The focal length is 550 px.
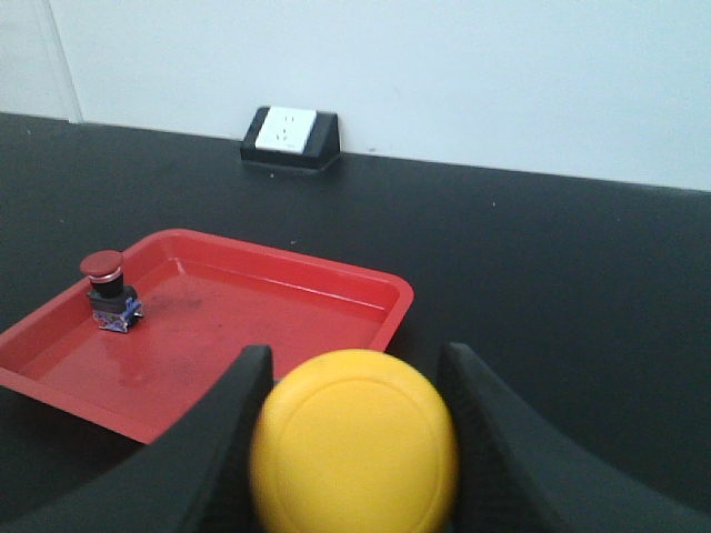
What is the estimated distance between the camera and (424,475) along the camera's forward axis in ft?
0.335

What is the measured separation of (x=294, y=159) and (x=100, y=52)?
0.469 meters

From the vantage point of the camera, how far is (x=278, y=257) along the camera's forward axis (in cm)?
61.0

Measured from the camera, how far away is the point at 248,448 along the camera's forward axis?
0.320 feet

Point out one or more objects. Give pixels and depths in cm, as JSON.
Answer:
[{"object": "red tray", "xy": [334, 322], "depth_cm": 55.6}, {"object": "red-capped push-button", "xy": [107, 291], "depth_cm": 52.8}, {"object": "yellow-capped push-button", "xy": [353, 455], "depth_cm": 10.2}]

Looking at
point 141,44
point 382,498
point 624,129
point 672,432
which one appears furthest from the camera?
point 141,44

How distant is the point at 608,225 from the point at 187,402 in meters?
0.554

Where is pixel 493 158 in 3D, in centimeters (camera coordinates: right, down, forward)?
(22.3, -14.4, 87.5)

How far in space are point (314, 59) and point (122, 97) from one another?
0.429m

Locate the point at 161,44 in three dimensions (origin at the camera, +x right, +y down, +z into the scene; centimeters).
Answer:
(-34.3, -36.5, 98.9)

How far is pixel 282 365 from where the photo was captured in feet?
1.650

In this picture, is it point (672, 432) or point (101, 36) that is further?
point (101, 36)

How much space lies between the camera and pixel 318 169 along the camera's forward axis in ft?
2.934

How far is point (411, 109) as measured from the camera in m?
0.882

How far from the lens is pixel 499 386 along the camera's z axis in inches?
3.78

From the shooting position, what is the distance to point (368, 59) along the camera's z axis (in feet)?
2.844

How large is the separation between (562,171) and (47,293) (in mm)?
722

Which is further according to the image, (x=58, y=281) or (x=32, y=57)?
(x=32, y=57)
